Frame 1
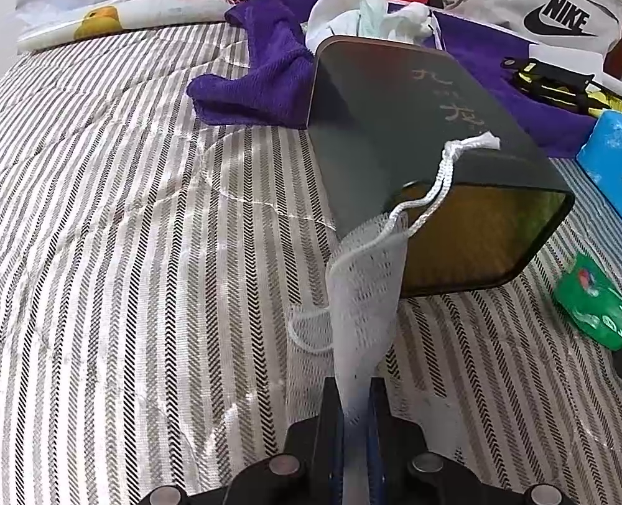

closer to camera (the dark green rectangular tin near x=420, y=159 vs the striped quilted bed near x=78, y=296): The dark green rectangular tin
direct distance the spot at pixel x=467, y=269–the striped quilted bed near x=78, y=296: 16.0cm
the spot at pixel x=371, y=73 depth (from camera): 14.5cm
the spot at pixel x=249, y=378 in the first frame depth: 12.5cm
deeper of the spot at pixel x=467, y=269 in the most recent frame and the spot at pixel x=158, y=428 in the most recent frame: The spot at pixel x=467, y=269 in the most recent frame
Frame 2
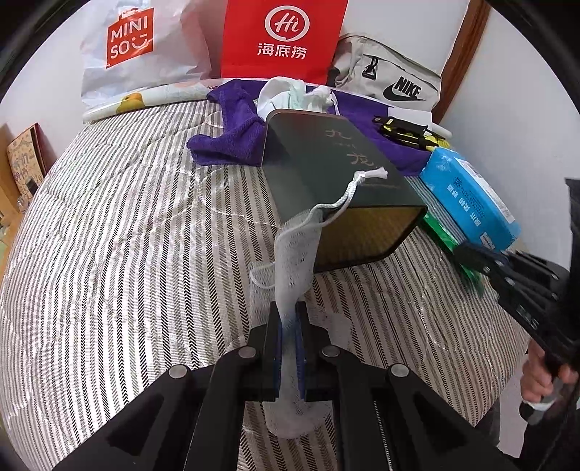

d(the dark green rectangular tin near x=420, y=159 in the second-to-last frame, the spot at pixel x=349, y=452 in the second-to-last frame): 9.4cm
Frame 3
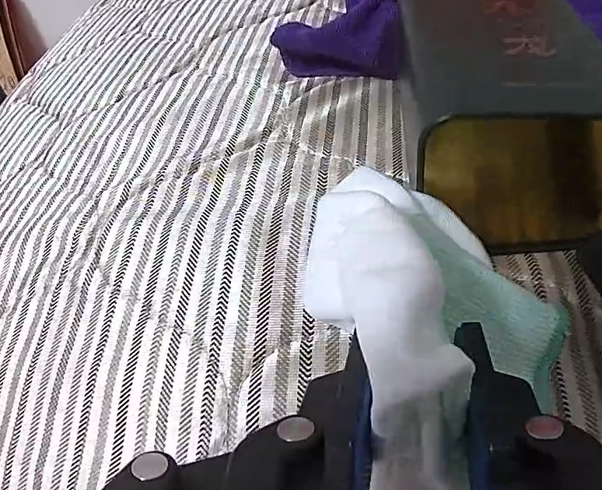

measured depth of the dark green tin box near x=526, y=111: 11.7cm
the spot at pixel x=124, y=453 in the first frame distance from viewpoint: 10.3cm
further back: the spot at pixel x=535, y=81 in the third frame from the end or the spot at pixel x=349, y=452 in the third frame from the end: The spot at pixel x=535, y=81 in the third frame from the end
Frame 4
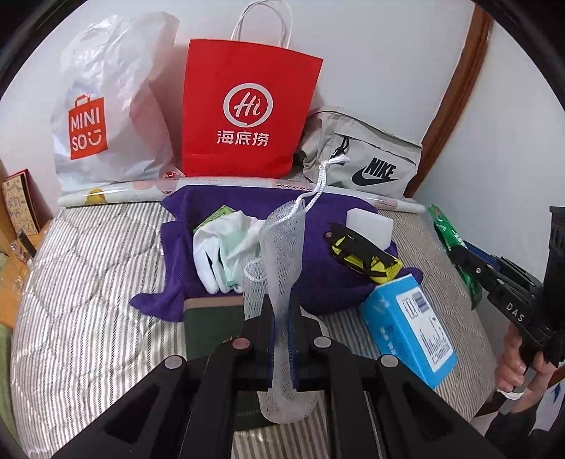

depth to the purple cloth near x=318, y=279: 29.4cm
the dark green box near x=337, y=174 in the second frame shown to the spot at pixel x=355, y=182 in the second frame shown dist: 1.6cm
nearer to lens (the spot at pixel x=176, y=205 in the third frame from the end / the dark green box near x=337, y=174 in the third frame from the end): The dark green box near x=337, y=174 in the third frame from the end
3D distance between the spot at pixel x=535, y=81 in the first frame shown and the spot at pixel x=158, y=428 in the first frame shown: 36.4cm
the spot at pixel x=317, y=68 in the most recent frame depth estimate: 28.0cm
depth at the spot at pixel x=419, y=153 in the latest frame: 46.8cm
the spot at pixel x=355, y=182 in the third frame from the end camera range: 9.8cm
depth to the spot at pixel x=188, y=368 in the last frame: 6.4cm
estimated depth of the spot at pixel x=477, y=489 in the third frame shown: 7.0cm
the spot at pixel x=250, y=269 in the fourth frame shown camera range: 13.2cm
